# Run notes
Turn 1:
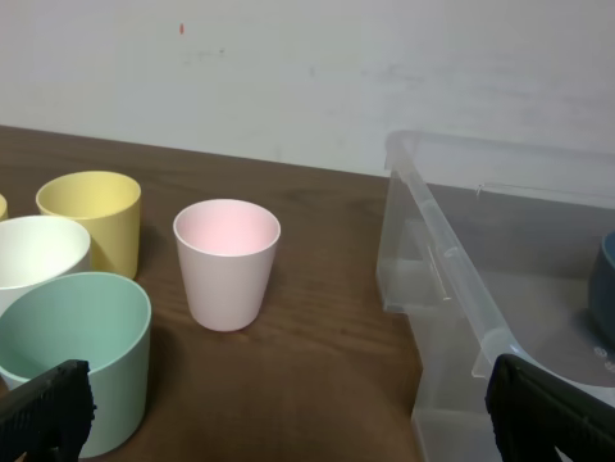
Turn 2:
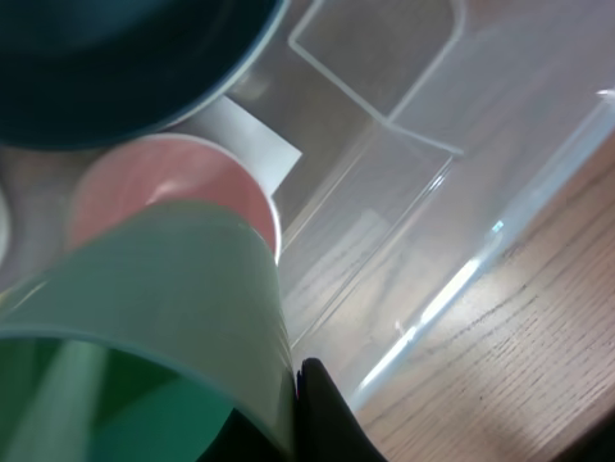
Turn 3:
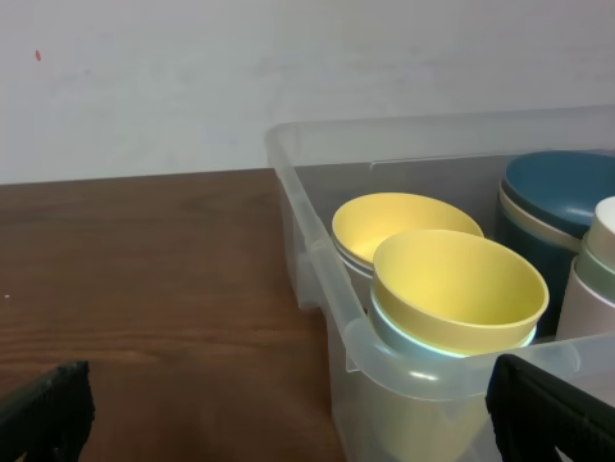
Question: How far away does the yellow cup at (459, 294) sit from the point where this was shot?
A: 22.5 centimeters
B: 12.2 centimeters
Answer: A

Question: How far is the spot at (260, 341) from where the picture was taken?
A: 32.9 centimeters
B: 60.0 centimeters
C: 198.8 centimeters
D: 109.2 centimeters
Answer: A

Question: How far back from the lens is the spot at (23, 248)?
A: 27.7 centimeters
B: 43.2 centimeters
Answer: B

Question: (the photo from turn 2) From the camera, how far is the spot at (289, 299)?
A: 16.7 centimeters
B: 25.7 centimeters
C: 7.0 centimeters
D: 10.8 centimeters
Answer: B

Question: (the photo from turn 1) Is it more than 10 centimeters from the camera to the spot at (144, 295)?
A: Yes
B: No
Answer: A

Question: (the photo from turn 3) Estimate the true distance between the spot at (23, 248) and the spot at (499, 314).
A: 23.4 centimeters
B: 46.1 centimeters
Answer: B

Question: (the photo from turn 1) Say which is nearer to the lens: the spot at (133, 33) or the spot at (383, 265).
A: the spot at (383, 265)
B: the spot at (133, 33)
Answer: A

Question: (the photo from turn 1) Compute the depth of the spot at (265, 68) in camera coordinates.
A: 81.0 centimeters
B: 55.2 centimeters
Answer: B

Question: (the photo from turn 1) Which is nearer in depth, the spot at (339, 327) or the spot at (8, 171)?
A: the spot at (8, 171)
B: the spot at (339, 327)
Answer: B

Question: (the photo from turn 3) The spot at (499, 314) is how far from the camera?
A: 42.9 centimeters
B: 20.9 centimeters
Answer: B

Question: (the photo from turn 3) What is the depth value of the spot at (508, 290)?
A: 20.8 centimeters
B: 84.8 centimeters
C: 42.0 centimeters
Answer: A

